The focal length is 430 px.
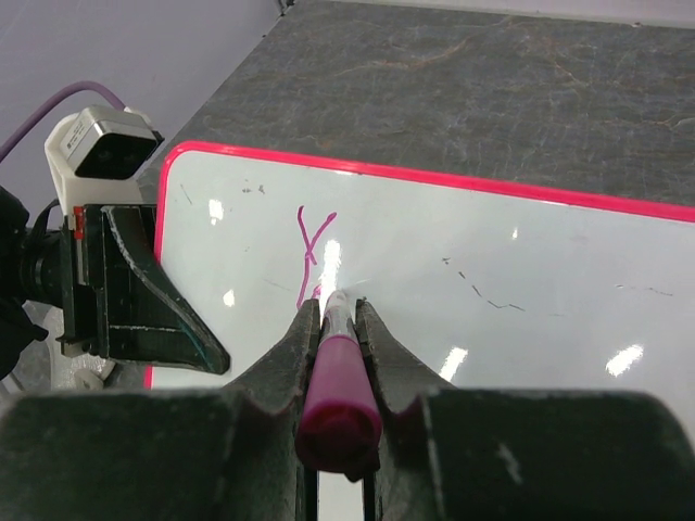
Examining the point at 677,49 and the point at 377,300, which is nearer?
the point at 377,300

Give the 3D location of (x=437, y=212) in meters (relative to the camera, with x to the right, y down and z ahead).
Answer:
(0.043, -0.023, 0.202)

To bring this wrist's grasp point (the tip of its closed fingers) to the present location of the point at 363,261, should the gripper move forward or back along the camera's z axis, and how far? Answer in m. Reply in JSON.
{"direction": "forward", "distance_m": 0.070}

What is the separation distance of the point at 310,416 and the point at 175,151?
0.238 metres

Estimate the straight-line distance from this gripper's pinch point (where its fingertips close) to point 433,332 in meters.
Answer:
0.075

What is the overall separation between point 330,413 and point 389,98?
51.4cm

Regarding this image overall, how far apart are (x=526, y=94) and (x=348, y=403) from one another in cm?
48.2

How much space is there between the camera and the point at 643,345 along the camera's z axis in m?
0.171

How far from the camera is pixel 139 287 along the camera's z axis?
0.273 m

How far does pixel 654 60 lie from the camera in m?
0.428

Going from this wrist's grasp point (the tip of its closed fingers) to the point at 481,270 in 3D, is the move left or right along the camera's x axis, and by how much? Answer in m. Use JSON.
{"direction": "right", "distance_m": 0.065}

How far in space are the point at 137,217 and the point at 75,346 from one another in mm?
89

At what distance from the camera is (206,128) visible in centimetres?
62.0

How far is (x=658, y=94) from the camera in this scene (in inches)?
16.00

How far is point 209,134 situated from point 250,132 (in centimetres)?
7.4

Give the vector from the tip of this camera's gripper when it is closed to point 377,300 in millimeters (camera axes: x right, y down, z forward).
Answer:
(18, 2, 69)

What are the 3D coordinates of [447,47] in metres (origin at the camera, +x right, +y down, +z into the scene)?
(0.130, -0.273, 0.537)

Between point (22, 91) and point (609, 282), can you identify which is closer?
point (609, 282)

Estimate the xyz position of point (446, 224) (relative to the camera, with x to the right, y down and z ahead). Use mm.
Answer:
(48, -18, 200)

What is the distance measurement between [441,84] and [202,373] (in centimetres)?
42.5

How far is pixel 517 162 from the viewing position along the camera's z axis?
42.1 centimetres

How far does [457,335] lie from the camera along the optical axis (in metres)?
0.203

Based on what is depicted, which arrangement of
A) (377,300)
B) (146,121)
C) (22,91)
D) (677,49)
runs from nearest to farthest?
(377,300) < (146,121) < (677,49) < (22,91)

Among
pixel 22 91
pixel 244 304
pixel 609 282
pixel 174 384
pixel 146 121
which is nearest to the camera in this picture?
pixel 609 282

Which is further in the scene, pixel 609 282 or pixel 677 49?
pixel 677 49

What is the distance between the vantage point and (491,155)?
435mm

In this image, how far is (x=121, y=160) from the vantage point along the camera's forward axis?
10.84 inches
